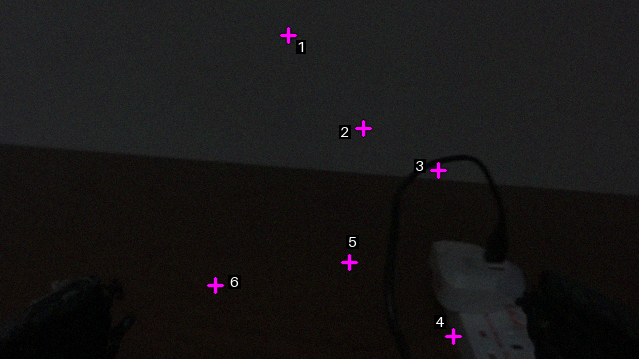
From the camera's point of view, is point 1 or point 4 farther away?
Point 1.
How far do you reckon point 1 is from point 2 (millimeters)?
Around 169 mm.
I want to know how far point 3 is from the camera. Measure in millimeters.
Around 635 mm.
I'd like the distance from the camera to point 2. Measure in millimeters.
Around 613 mm.
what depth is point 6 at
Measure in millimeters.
Around 402 mm.
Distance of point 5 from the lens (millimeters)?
Around 447 mm.
